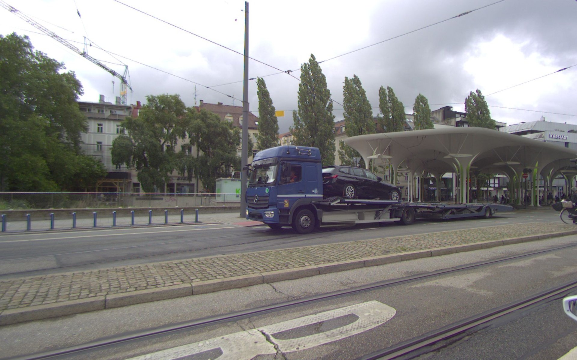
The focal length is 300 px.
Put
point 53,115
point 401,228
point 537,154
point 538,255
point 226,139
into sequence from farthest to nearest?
point 226,139 > point 53,115 > point 537,154 > point 401,228 > point 538,255

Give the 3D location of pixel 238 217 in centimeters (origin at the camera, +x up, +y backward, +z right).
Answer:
(-176, -1543, -273)

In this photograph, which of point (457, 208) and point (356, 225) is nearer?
point (356, 225)

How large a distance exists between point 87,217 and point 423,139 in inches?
1203

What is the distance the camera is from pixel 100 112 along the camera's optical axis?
5703 centimetres

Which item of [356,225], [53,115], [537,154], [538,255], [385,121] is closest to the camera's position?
[538,255]

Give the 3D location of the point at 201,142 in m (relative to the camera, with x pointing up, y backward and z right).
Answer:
(6.44, -50.51, -15.31)

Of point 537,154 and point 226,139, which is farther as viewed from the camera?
point 226,139

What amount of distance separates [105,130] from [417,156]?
5741cm

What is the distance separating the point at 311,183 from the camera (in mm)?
10585

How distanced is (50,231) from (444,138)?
31.7 m

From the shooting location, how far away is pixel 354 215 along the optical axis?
12008 mm

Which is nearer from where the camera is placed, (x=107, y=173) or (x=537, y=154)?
(x=537, y=154)

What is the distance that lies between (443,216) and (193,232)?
1384 cm

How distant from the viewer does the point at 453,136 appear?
96.1ft

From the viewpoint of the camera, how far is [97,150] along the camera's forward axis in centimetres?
5693

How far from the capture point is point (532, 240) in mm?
8566

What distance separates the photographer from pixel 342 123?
7366cm

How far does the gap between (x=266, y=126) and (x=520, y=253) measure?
55.2 m

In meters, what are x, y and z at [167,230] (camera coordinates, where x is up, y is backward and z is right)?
(-1.68, -10.64, -4.42)

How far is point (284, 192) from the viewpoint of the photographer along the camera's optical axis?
10.3 metres

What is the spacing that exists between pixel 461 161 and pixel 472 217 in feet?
59.4

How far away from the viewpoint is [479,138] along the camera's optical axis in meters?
28.3
